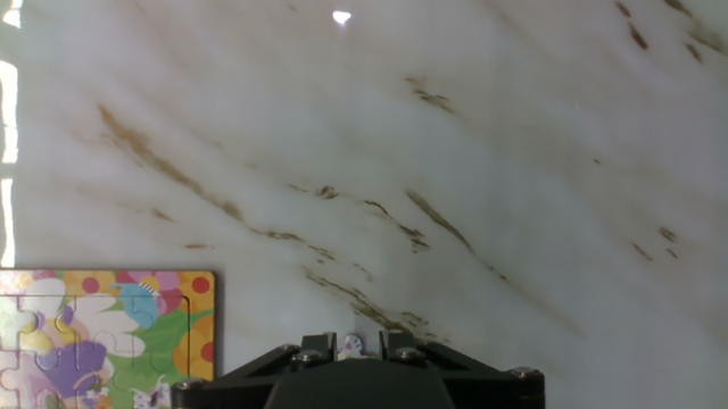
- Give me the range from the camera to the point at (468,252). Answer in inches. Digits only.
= 10.9
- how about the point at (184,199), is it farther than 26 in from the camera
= No
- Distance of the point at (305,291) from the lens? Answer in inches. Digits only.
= 11.0
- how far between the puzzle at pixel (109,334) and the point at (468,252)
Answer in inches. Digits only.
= 7.7
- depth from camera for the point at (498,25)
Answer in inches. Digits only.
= 10.9
